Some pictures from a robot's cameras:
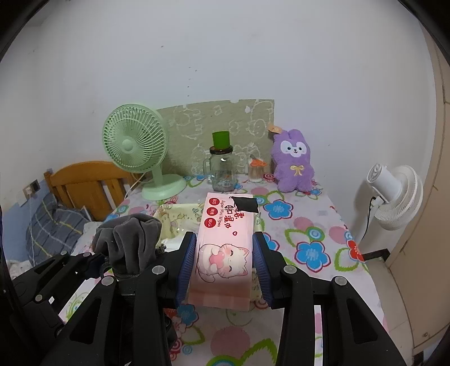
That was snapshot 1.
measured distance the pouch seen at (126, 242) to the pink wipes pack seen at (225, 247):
67 mm
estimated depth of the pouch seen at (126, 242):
99 mm
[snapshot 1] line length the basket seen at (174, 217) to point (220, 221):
238 mm
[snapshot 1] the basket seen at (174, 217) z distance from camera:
342 mm
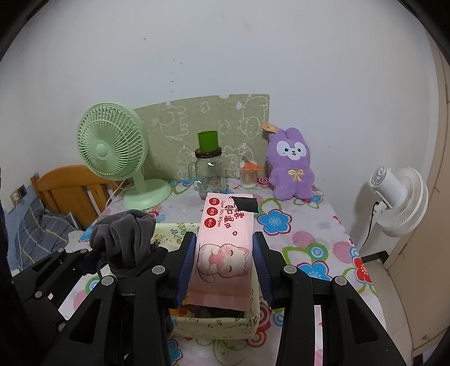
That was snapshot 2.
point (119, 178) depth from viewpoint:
406 mm
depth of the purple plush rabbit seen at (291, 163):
441 mm
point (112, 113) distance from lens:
299 mm
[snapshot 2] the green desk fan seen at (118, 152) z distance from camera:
343 mm
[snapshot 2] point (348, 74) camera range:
367 mm
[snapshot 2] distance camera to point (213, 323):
131 mm
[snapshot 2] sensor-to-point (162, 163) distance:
597 mm
